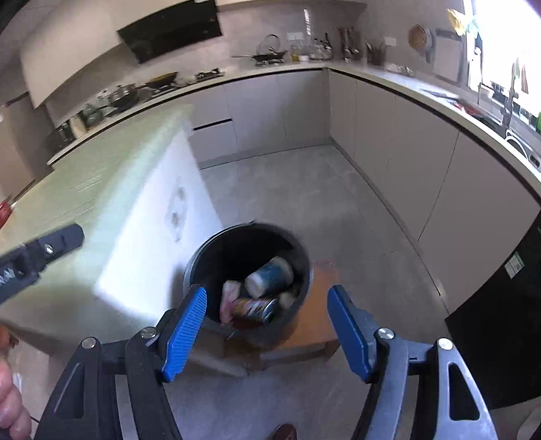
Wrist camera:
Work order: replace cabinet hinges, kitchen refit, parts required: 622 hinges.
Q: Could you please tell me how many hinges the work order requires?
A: The work order requires 622 hinges.
Q: How far off is the spot at pixel 399,278 from whoever took this picture, in cm? A rough figure will do. Tell me briefly.
A: 98 cm.
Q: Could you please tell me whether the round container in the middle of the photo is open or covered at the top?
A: Open at the top
Q: How far off is the wooden stool @ 317,325 from whoever took this picture, in cm? A rough figure will do. Tell me briefly.
A: I'd say 51 cm.
Q: The grey floor @ 281,191 farther than the grey cabinets @ 389,133 by, in cm? A rough figure will do. Tell me briefly.
A: My estimate is 57 cm.
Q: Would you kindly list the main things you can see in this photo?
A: The photo shows kitchen cabinets, long countertops, a cooker hood, pans, a round tub with items inside, a low wooden stool and parts of a gripper.
Q: How much is the distance from the grey floor @ 281,191 to the wooden stool @ 317,325, in cm? A rough figure will do. Tell me briefly.
A: About 119 cm, straight-line.
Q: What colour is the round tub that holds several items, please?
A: Black
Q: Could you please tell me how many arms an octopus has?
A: An octopus has eight arms.
